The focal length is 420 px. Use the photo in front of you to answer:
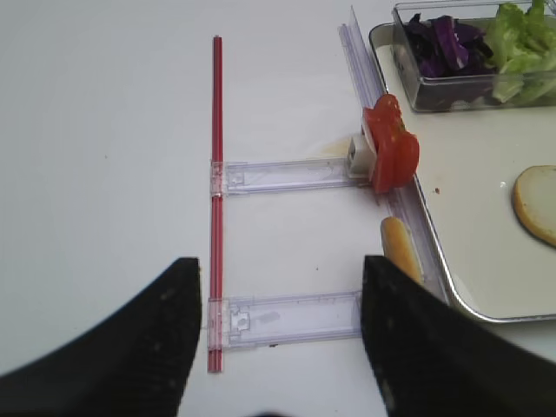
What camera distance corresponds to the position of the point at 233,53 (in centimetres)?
52.8

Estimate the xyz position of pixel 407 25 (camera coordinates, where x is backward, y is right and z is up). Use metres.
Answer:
(-0.489, 0.147, 0.186)

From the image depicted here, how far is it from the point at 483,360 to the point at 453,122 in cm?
43.1

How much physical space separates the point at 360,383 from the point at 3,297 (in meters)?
0.292

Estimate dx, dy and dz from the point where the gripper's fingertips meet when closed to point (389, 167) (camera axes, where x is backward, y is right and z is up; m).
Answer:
(-0.239, 0.092, 0.046)

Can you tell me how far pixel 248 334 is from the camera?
0.332 m

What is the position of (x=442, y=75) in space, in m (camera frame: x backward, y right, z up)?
(-0.456, 0.174, 0.120)

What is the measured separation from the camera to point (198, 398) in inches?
12.09

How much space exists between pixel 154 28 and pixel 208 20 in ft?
0.235

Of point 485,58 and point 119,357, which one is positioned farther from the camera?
point 485,58

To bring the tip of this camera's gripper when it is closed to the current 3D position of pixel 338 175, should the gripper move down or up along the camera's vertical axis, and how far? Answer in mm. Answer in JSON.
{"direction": "up", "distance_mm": 40}

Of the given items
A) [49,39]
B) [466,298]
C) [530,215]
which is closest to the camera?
[466,298]

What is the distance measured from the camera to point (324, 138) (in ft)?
1.468

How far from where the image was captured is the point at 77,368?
0.065 metres

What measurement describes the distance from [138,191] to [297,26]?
1.002 feet

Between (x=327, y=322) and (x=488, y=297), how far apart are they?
0.133 meters

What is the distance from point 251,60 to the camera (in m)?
0.520

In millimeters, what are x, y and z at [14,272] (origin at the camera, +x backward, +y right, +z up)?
(-363, -224, -71)

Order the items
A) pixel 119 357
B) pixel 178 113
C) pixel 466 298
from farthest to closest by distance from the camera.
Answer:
pixel 178 113 > pixel 466 298 > pixel 119 357

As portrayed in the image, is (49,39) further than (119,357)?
Yes

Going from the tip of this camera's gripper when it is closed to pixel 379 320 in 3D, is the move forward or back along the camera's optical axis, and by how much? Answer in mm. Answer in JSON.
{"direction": "back", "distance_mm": 18}

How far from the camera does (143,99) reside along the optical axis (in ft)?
1.580

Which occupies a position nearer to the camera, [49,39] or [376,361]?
[376,361]

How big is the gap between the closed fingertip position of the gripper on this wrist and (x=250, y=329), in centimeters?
22.9

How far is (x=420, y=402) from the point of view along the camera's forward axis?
0.078 m

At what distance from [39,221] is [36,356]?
4.88 inches

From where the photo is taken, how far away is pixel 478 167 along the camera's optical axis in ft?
1.388
